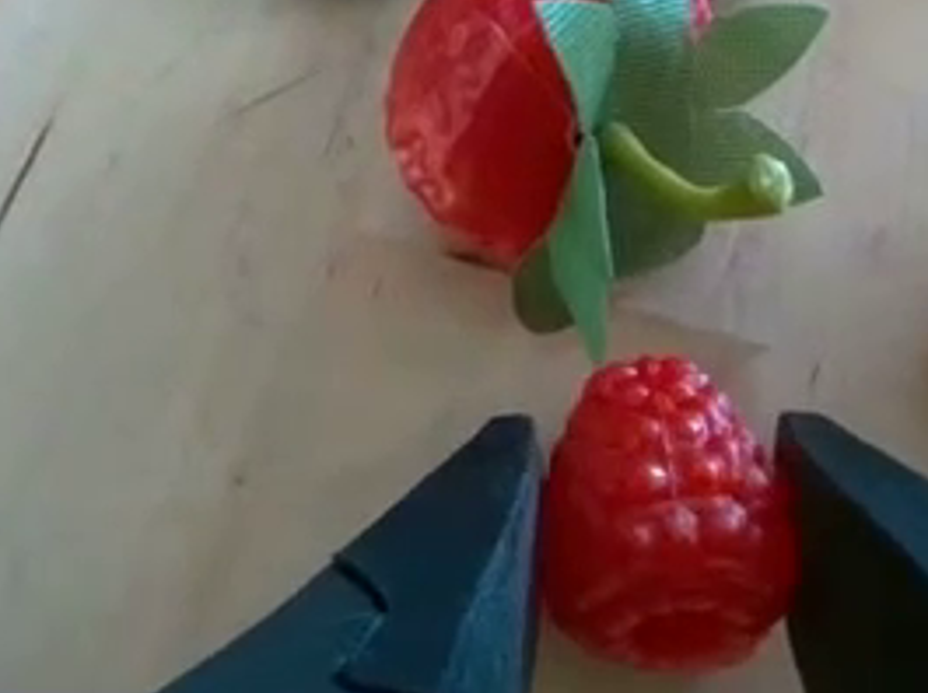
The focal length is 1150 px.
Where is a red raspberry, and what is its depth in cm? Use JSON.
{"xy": [663, 512], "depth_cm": 9.4}
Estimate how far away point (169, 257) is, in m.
0.114
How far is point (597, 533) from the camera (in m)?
0.095
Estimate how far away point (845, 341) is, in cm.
11.5
